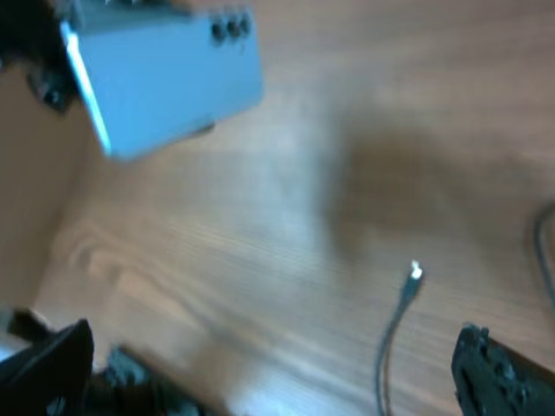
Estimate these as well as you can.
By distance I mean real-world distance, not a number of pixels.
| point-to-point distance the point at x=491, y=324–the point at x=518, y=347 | 0.025 metres |
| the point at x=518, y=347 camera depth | 0.308 metres |
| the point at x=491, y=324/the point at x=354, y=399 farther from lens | the point at x=354, y=399 |
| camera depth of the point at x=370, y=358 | 0.376 metres |
